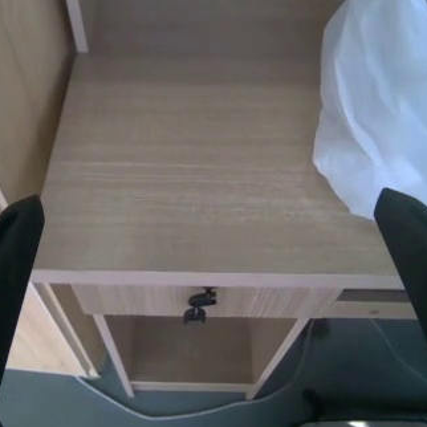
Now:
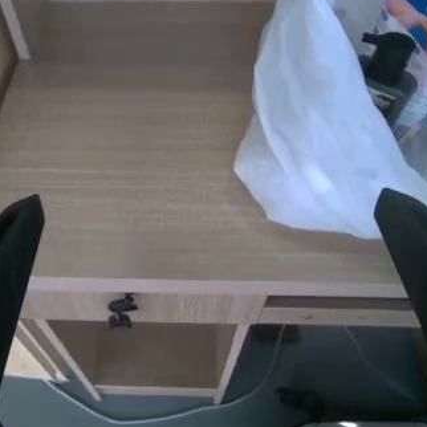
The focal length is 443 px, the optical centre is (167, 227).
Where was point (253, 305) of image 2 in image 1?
[326, 299]
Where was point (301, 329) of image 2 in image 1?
[332, 326]
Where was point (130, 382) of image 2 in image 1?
[166, 379]
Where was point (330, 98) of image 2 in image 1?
[424, 92]
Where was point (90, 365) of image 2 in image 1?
[127, 361]
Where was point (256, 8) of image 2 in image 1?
[309, 3]
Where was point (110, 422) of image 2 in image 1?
[142, 418]
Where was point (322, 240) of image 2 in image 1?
hidden
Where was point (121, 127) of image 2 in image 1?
[189, 122]
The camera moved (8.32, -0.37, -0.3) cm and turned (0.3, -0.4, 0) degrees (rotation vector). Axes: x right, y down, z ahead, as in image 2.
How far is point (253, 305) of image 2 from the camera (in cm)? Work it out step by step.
Same point in image 1: (326, 299)
Lens distortion: small
Corrected for the turn = (326, 299) rotated by (-0.3, 0.4, 0) degrees = (330, 302)
Shift in x = 330 - 253 = 77 px
Pixels from centre = 330 - 167 = 163 px
Depth = (focal length * move right - pixels from centre * move ahead) / shift = (443 * 8.32 - 163 * (-0.3)) / 77 = (3685.76 - (-48.9)) / 77 = 3734.66 / 77 = 48.5 cm
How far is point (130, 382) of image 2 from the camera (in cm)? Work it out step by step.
Same point in image 1: (166, 379)
Lens distortion: small
Corrected for the turn = (166, 379) rotated by (-0.3, 0.4, 0) degrees = (169, 382)
Shift in x = 169 - 130 = 39 px
Pixels from centre = 169 - 167 = 2 px
Depth = (focal length * move right - pixels from centre * move ahead) / shift = (443 * 8.32 - 2 * (-0.3)) / 39 = (3685.76 - (-0.6)) / 39 = 3686.36 / 39 = 94.5 cm
